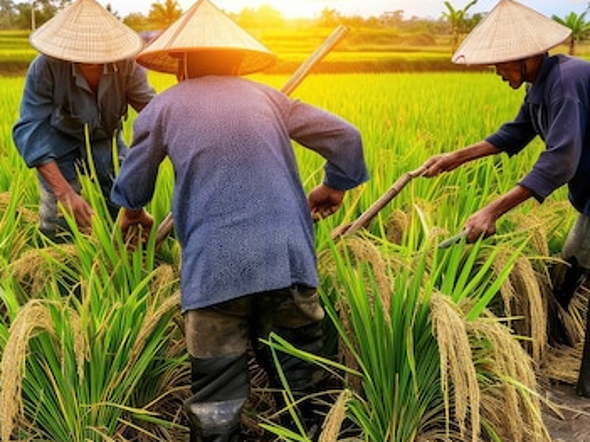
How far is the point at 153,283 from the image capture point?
222cm

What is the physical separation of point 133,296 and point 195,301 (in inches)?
8.7

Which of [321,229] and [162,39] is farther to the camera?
[321,229]

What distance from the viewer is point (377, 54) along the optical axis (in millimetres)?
22635

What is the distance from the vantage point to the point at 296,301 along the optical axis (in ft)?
6.02

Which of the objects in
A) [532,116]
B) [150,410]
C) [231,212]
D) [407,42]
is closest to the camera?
[231,212]

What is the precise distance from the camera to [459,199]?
116 inches

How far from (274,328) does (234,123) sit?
0.58m

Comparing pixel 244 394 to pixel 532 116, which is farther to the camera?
pixel 532 116

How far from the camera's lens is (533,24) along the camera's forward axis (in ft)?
7.84

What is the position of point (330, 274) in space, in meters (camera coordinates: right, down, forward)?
(0.11, 0.17, 2.17)

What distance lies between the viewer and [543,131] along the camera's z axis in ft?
8.35

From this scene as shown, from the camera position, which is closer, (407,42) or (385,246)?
(385,246)

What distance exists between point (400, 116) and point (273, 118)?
14.1 ft

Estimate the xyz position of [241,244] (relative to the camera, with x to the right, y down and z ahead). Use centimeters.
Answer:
(-14, 6, 174)

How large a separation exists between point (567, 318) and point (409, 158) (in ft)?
3.86

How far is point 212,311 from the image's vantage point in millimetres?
1814

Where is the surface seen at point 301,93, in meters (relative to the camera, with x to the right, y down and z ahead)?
(0.09, -1.63, 8.80)

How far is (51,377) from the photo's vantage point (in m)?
1.76

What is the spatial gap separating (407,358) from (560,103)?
1.08 metres

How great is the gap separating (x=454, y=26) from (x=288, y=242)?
30.4 m

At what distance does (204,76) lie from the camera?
1863mm

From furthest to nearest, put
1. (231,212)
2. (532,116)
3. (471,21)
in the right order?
(471,21) → (532,116) → (231,212)
